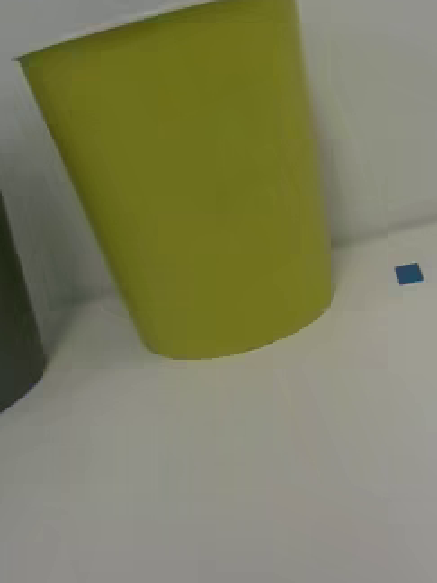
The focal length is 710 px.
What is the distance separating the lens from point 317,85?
0.598m

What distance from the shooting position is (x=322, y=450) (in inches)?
14.39

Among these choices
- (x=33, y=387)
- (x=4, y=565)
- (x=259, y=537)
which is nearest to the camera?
(x=259, y=537)

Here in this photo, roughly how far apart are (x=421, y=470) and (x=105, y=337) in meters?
0.328

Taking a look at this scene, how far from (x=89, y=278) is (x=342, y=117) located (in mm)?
284

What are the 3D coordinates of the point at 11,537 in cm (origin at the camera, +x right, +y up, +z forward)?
(-10.5, -12.5, 36.9)

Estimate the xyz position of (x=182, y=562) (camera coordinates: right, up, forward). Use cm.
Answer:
(-1.6, -11.9, 31.7)

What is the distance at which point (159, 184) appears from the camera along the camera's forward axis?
17.51 inches

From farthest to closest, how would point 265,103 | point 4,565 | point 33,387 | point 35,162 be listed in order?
point 35,162
point 33,387
point 265,103
point 4,565

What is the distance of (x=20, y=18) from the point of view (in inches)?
23.21

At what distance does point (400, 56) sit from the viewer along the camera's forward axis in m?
0.583

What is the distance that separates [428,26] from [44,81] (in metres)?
0.326

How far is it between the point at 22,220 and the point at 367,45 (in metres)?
0.353

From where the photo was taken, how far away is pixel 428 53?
0.581 m

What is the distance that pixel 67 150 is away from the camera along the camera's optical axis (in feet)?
1.537

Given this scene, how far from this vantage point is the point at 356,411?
390 mm

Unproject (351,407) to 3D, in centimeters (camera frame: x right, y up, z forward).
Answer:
(7.4, -6.4, 39.3)

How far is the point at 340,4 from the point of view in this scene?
56.8 centimetres

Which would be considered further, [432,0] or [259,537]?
[432,0]

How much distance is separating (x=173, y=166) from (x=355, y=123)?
0.779ft

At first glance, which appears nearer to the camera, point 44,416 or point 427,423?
point 427,423

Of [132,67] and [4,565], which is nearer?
[4,565]

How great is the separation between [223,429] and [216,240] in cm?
12.4
